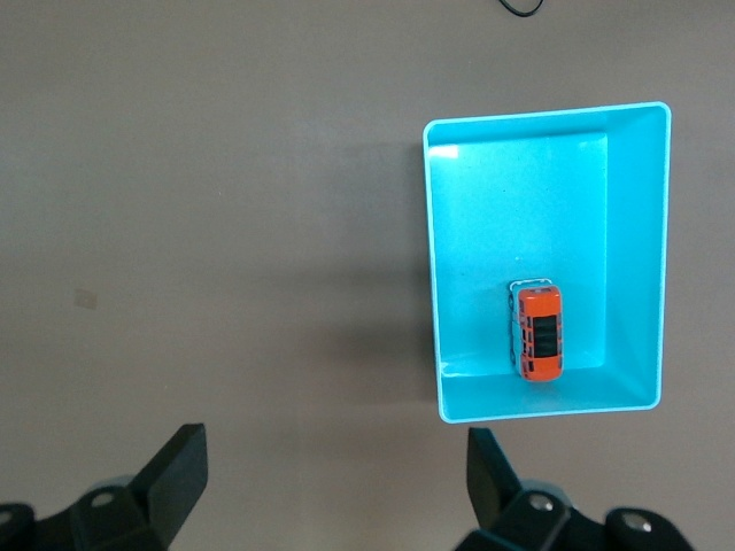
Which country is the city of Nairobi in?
Nairobi is in Kenya.
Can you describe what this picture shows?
A bright blue rectangular bin sits on a plain surface, with a small orange toy vehicle lying inside it. Two black gripper fingers reach in from the bottom of the view. A bit of dark cable or loop shows at the top edge.
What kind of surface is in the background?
It is a plain, smooth, greyish-brown surface with a small faded mark on the left.
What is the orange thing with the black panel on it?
A toy vehicle
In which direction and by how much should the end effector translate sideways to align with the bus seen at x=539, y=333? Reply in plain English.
The side-to-side move that centers the gripper on the bus seen at x=539, y=333 is 21.0 cm right.
